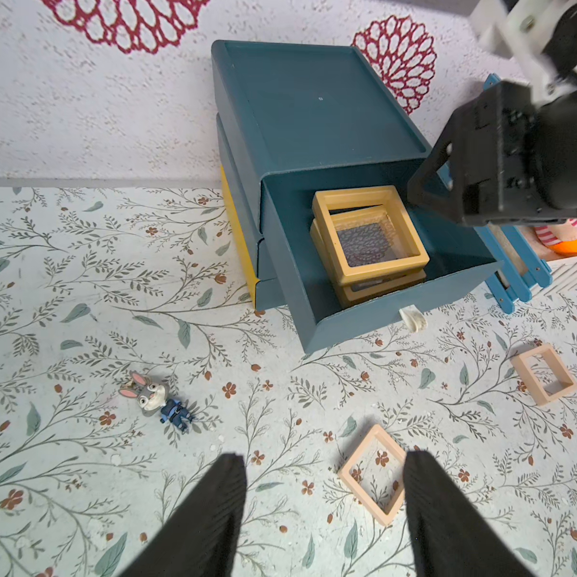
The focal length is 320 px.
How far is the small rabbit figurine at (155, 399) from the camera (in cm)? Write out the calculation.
True size ≈ 7.6 cm
Opposite edges: (128, 386), (194, 419)
Size in the image = √((194 - 128)² + (419 - 386)²) = 74 px
Distance from the camera = focal length × true size / size in the image = 320 × 7.6 / 74 = 32.9 cm
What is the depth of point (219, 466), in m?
0.083
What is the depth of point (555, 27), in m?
0.175
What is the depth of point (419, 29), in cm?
46.8
